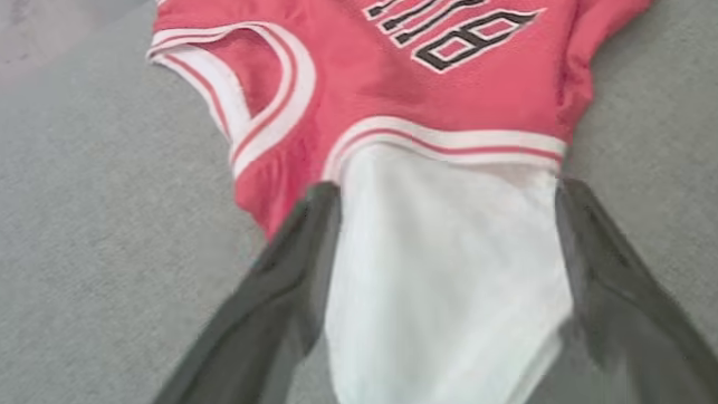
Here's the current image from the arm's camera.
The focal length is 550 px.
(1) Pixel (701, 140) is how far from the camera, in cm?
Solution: 22 cm
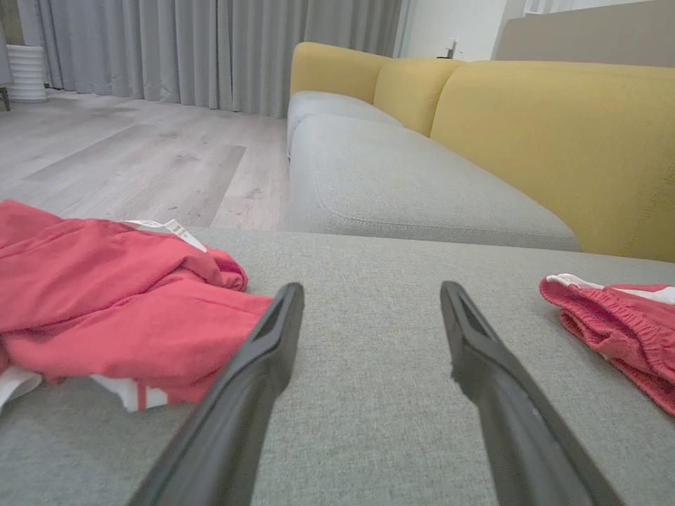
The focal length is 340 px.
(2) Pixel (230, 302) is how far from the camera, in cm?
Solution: 20 cm
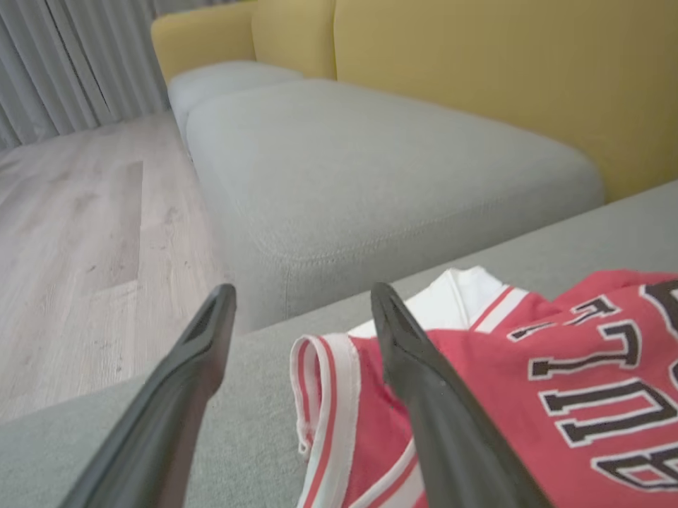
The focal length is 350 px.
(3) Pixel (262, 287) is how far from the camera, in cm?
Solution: 44 cm
